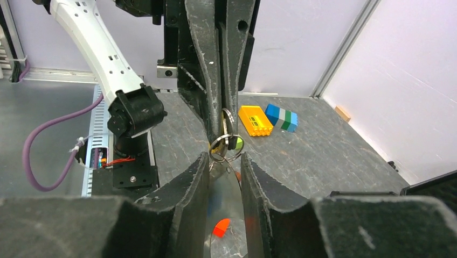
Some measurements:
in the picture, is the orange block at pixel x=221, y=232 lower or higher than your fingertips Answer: lower
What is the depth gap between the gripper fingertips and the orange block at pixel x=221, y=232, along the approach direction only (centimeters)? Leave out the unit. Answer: 3.4
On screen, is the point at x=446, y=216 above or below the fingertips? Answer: below
